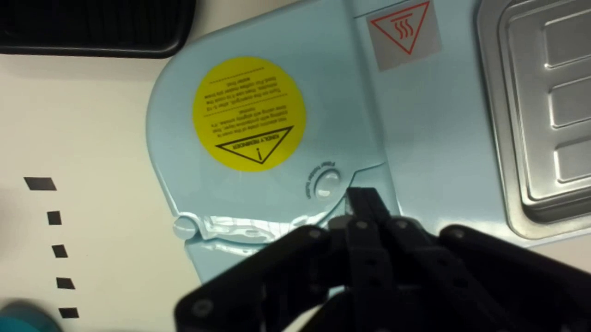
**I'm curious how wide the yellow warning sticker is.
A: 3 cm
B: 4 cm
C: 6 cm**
C: 6 cm

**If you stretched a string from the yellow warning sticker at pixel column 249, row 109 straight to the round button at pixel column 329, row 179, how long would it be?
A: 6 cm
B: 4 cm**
A: 6 cm

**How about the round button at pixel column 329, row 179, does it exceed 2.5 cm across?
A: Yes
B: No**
B: No

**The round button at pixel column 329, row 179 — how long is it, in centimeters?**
2 cm

